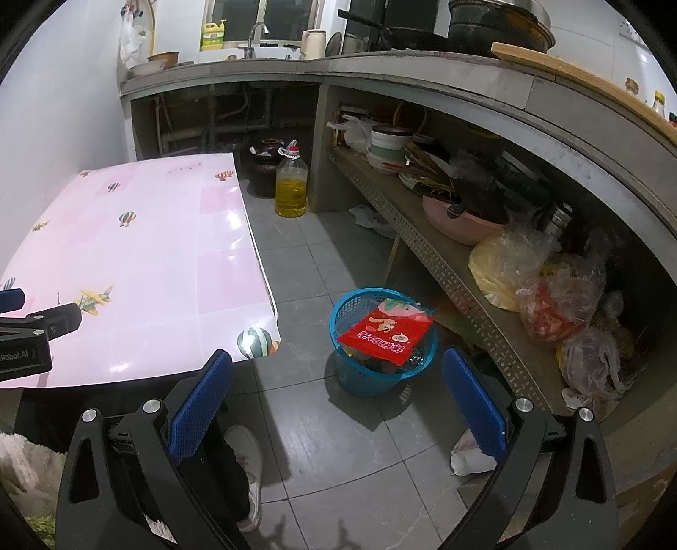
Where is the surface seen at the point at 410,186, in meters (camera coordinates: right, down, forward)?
(0.241, -0.302, 0.783)

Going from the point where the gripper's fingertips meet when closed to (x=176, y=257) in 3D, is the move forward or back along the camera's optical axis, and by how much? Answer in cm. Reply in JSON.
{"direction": "forward", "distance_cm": 15.5}

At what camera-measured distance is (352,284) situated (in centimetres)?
99.1

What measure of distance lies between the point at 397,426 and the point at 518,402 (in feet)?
2.186

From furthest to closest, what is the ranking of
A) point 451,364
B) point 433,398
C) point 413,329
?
point 433,398
point 413,329
point 451,364

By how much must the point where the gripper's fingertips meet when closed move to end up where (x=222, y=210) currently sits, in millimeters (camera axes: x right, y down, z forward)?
(-180, -146, 245)

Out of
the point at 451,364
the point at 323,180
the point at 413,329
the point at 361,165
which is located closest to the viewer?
the point at 451,364

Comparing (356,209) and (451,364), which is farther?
(356,209)

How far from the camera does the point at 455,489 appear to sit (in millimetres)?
471

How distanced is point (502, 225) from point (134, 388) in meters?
0.730

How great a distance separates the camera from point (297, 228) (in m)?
1.224

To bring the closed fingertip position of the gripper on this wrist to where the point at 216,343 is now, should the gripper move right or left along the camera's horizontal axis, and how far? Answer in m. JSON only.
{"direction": "left", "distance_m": 0.108}

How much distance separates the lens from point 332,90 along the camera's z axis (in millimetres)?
909

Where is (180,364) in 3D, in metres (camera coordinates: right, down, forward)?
(-0.135, 0.074, 0.190)

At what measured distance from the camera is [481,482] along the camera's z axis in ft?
1.309

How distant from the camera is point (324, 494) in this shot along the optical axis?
0.464 m

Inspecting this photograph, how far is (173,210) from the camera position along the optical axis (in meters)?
0.363

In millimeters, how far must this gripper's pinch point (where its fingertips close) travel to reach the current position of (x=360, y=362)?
468

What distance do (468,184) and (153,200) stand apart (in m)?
0.748

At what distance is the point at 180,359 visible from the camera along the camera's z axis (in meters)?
0.193

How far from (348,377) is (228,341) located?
43.8 centimetres

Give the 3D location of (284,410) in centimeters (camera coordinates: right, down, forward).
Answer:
(-13.4, 34.5, 61.7)

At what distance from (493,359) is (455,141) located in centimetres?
94.9

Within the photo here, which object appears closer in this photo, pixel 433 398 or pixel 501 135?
pixel 501 135

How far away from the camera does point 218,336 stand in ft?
0.712

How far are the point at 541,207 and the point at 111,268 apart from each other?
1.021 meters

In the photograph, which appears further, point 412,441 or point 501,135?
point 412,441
